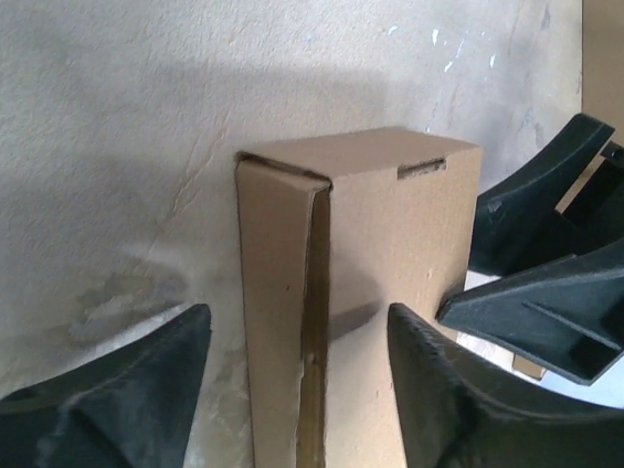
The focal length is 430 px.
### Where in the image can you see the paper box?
(394, 226)

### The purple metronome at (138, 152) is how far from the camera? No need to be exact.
can't see any purple metronome

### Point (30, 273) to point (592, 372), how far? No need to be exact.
223 mm

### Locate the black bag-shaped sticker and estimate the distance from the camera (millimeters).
not in this picture

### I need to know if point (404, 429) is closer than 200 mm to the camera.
yes

